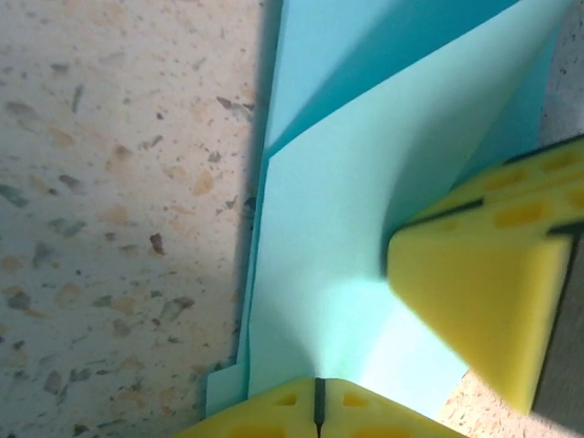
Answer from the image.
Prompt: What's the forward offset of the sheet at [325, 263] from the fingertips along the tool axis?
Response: Approximately 8 millimetres.

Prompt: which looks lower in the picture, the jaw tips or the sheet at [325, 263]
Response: The jaw tips are lower in the picture.

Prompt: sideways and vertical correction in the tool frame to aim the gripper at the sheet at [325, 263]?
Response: 1 millimetre to the right; 31 millimetres up.

